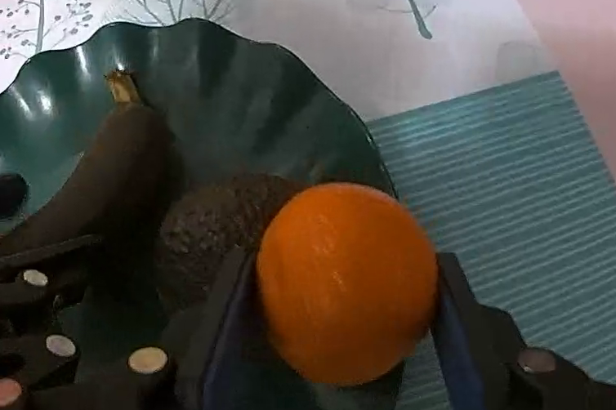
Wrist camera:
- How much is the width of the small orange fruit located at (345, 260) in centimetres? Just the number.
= 3.8
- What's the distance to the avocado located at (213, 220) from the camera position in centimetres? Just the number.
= 13.9
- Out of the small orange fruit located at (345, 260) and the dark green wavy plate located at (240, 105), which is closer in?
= small orange fruit
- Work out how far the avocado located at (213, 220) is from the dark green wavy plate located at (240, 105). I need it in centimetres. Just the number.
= 7.9
